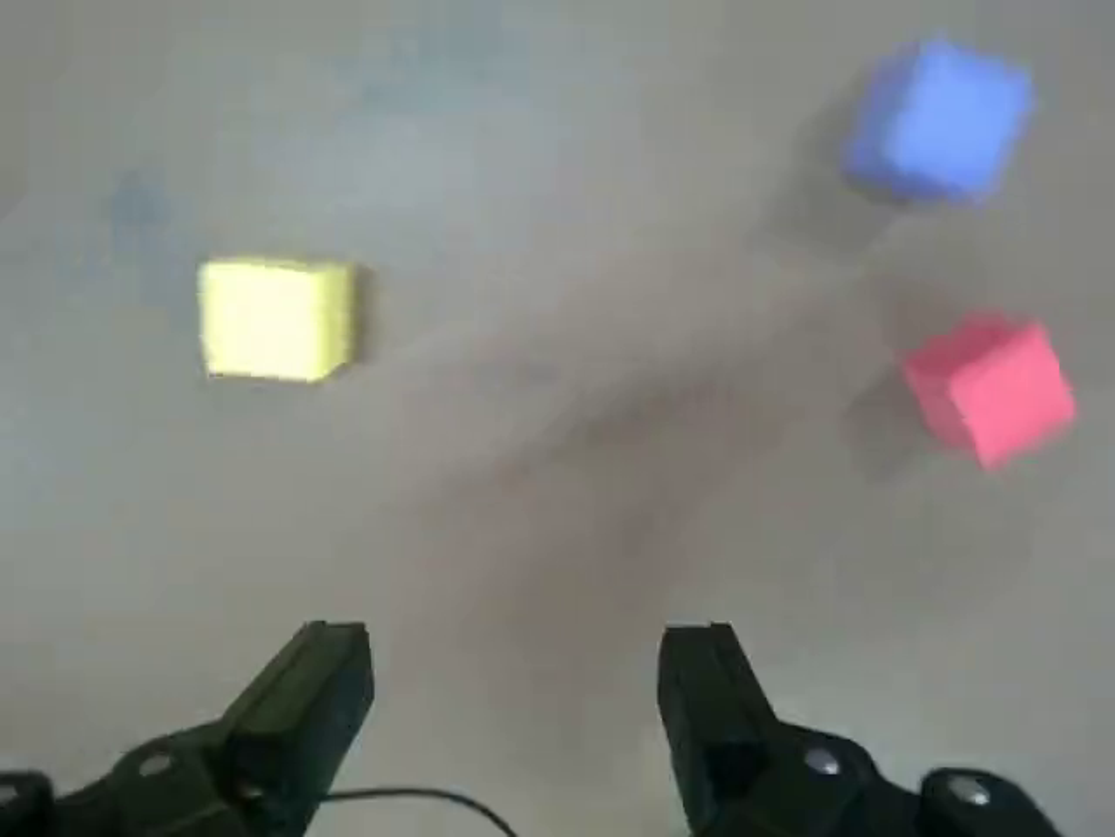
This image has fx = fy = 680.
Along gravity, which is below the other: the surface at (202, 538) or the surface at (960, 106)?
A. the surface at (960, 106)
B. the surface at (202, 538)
B. the surface at (202, 538)

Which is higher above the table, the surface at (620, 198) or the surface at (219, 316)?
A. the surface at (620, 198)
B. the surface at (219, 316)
B. the surface at (219, 316)

